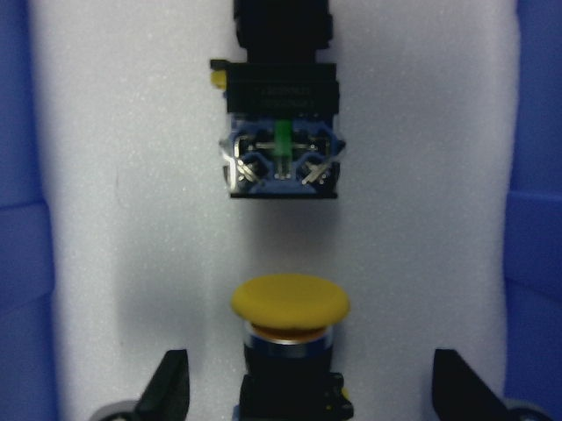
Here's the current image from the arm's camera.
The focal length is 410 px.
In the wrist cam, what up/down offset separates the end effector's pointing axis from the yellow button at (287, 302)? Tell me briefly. 1.3 inches up in the wrist view.
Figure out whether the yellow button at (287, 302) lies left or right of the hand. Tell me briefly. The yellow button at (287, 302)? left.
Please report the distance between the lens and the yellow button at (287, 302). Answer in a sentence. The yellow button at (287, 302) sits about 5.1 inches away.
